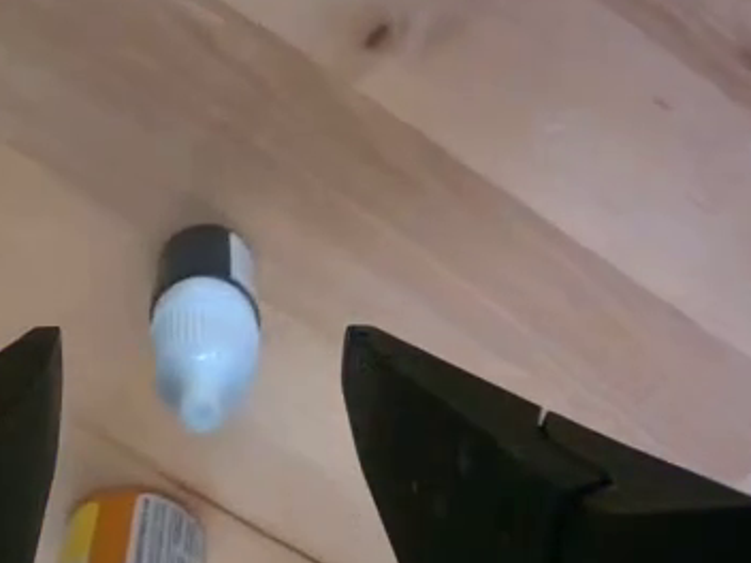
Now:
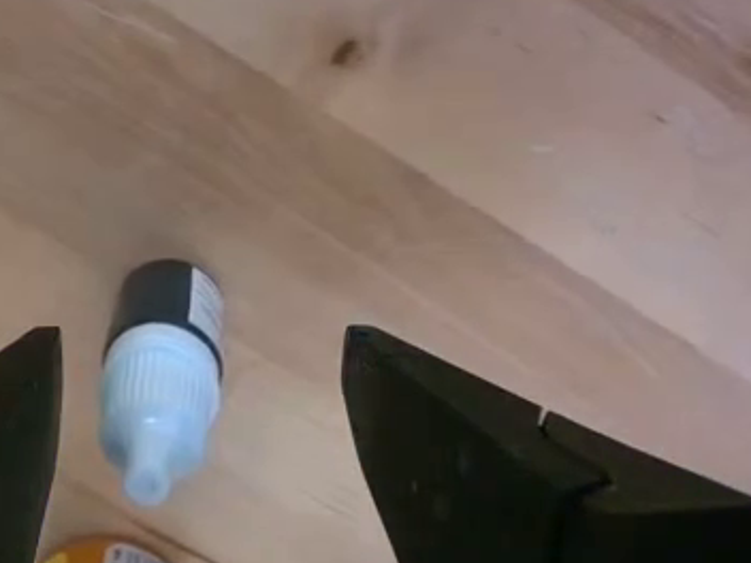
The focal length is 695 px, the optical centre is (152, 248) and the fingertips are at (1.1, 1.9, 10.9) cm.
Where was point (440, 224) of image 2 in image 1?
[459, 196]
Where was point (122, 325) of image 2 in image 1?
[170, 280]
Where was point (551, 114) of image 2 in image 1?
[564, 96]
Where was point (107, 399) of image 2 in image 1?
[159, 345]
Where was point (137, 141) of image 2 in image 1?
[182, 113]
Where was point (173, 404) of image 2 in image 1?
[223, 345]
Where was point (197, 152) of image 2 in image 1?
[237, 124]
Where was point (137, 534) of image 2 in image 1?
[164, 486]
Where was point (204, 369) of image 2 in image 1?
[246, 319]
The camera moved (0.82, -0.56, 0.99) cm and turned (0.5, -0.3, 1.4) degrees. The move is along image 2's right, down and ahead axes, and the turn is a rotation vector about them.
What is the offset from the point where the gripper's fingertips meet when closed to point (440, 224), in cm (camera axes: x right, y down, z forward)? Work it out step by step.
Same point in image 1: (459, 196)
Lens distortion: small
With the camera's turn undone = (459, 196) rotated by (-0.5, 0.3, -1.4) degrees = (462, 194)
Parallax in y = 194 - 224 = -30 px
Pixels from centre = 194 - 248 = -54 px
Depth = (focal length · move down - pixels from centre · move ahead) / parallax = (695 · (-0.56) - (-54) · 0.99) / (-30) = (-389.2 - (-53.46)) / (-30) = -335.74 / (-30) = 11.2 cm
Right of the camera = (x - centre x) · depth / focal length = (440 - 152) · 11.2 / 695 = 4.6 cm
Down from the camera = (y - centre y) · depth / focal length = (224 - 248) · 11.2 / 695 = -0.4 cm
Offset = (right, down, depth) - fingertips = (4.6, -0.4, 11.2) - (1.1, 1.9, 10.9) = (3.5, -2.3, 0.3) cm
Between the fingers? no
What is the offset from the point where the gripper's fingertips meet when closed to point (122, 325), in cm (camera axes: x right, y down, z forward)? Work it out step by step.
Same point in image 1: (170, 280)
Lens distortion: small
With the camera's turn undone = (170, 280) rotated by (-0.5, 0.3, -1.4) degrees = (175, 286)
Parallax in x = 175 - 122 = 53 px
Pixels from centre = 175 - 152 = 23 px
Depth = (focal length · move right - pixels from centre · move ahead) / parallax = (695 · 0.82 - 23 · 0.99) / 53 = (569.9 - 22.77) / 53 = 547.13 / 53 = 10.3 cm
Right of the camera = (x - centre x) · depth / focal length = (122 - 152) · 10.3 / 695 = -0.4 cm
Down from the camera = (y - centre y) · depth / focal length = (325 - 248) · 10.3 / 695 = 1.1 cm
Offset = (right, down, depth) - fingertips = (-0.4, 1.1, 10.3) - (1.1, 1.9, 10.9) = (-1.5, -0.8, -0.6) cm
Between the fingers? yes
